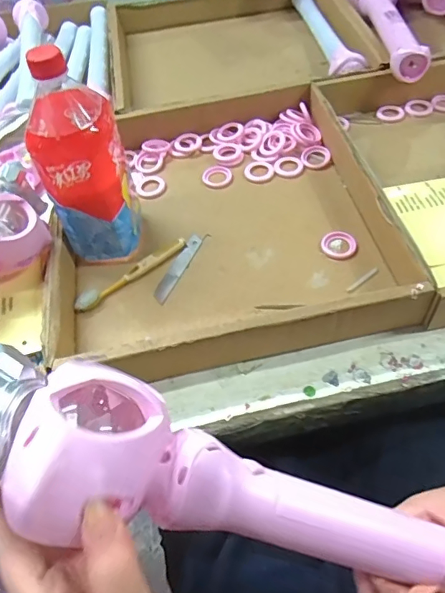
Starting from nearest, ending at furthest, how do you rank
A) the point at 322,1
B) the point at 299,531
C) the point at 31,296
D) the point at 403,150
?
1. the point at 299,531
2. the point at 31,296
3. the point at 403,150
4. the point at 322,1

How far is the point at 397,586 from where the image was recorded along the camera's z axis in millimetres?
281

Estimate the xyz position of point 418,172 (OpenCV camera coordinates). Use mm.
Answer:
(245, -155, 602)

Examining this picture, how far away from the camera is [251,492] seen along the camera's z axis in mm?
272

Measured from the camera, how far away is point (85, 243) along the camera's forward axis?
52.6 cm

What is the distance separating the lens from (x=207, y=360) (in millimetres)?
453

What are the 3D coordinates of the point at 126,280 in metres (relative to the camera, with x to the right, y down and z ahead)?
(-0.102, -0.017, 0.525)

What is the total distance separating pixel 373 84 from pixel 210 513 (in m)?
0.618

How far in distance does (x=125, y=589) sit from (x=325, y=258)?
1.267ft

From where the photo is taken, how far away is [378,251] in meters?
0.520

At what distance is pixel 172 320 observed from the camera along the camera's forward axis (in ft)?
1.624

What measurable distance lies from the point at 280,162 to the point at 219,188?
0.290ft

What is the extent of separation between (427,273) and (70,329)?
0.348 metres

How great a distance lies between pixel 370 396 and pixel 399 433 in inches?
3.90

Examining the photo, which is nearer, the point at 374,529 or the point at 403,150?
the point at 374,529

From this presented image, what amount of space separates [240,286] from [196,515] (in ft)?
0.947

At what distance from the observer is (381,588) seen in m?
0.282

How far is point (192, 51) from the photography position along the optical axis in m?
0.825

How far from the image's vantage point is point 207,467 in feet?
0.860

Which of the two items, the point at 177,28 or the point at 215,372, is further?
the point at 177,28

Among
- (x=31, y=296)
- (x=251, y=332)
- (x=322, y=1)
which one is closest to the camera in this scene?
(x=251, y=332)

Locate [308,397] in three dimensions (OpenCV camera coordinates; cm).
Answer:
(7.8, 9.1, 44.0)

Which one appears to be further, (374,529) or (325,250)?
(325,250)
